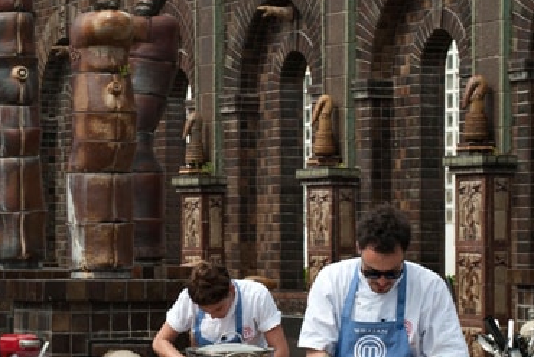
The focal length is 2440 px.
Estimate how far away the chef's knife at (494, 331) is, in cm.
1228.1
